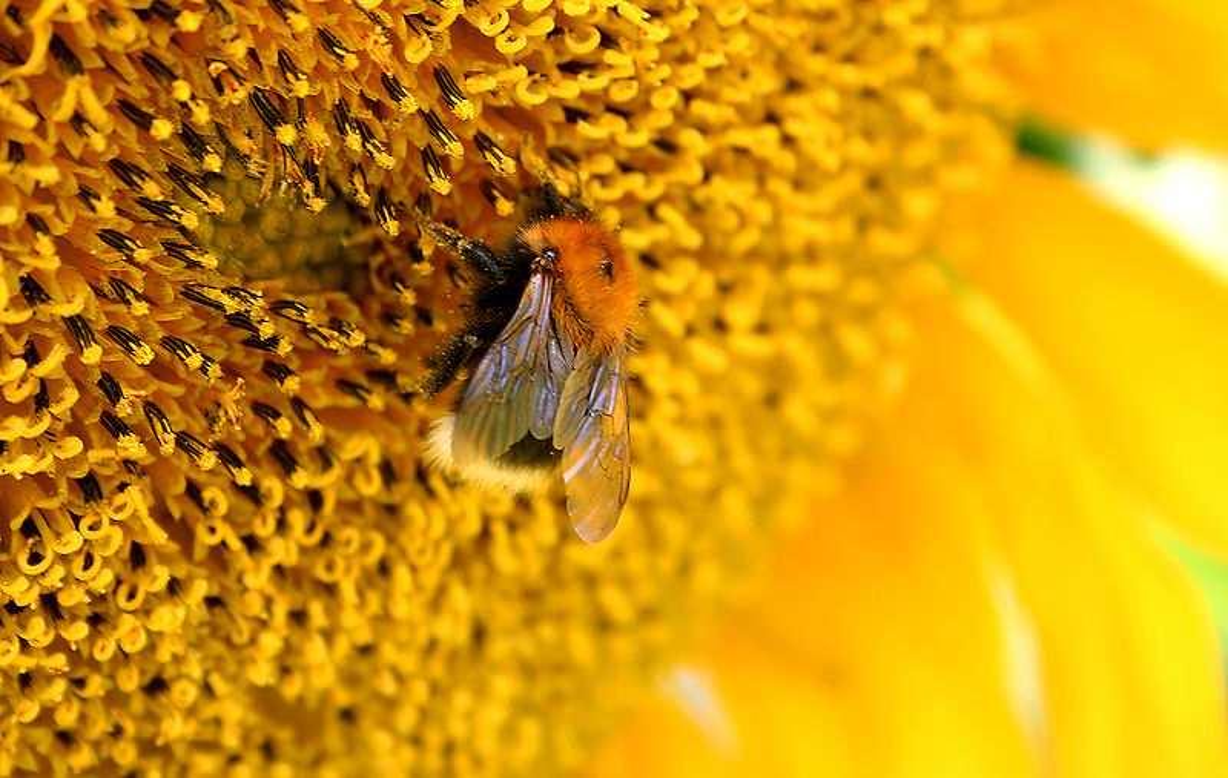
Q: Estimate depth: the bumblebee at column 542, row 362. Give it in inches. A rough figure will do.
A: 4in
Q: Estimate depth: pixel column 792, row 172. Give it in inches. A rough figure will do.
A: 5in
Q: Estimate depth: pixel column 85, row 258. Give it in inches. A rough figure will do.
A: 4in
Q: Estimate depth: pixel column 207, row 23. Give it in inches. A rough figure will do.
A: 4in
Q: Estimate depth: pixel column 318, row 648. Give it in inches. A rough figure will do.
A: 5in
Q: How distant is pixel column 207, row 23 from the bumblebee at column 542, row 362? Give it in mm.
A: 19mm
